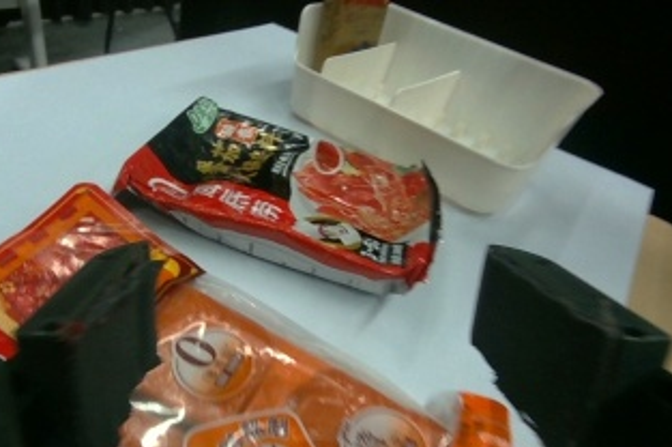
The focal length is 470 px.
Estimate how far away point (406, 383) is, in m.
0.24
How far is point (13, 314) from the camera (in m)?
0.21
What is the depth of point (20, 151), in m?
0.32
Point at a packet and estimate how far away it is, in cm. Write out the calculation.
Pixel: (301, 200)
Opposite edges: (141, 149), (436, 242)
Apparent size = sqrt((436 - 141)^2 + (242 - 149)^2) = 309 px
Actual size: about 19.2 cm
Distance from the camera = focal length * actual size / apparent size = 470 * 19.2 / 309 = 29.2 cm
